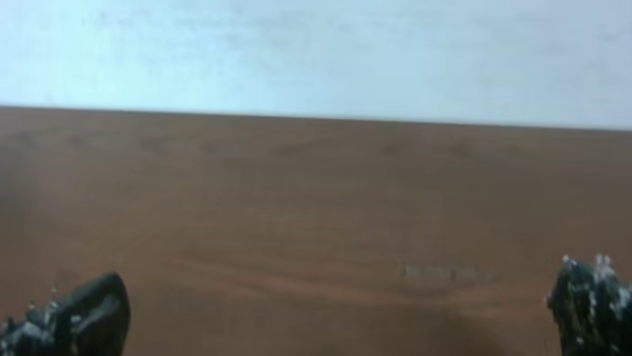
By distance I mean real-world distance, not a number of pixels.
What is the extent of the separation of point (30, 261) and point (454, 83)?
0.537 meters

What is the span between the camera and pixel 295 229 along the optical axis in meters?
0.427

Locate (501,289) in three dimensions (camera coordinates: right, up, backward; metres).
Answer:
(0.155, -0.093, -0.352)

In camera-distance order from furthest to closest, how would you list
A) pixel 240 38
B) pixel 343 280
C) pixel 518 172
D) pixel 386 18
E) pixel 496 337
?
pixel 240 38 > pixel 386 18 > pixel 518 172 > pixel 343 280 > pixel 496 337

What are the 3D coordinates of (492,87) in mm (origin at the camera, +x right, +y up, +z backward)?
(247, 127, -578)

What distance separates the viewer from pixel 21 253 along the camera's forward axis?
412 mm

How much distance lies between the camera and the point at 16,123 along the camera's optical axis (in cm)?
65.7

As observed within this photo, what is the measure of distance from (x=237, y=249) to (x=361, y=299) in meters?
0.128

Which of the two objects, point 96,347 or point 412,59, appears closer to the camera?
point 96,347

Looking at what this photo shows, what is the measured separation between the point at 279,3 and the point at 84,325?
1.809 feet

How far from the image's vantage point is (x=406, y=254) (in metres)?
0.392

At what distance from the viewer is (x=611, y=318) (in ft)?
0.245

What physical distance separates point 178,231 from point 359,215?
183 millimetres

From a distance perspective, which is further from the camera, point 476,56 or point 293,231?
point 476,56

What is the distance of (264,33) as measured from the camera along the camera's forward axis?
1.936 ft

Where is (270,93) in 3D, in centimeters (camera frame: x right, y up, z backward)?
(-6.8, 12.7, -63.6)

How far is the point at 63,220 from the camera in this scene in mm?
453

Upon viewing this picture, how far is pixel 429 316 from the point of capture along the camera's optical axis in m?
0.334

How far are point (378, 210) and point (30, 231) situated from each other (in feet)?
1.170

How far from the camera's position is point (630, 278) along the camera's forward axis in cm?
35.6

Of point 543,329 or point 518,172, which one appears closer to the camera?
point 543,329

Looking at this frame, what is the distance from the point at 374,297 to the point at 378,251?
54 mm

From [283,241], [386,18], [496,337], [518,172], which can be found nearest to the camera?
[496,337]
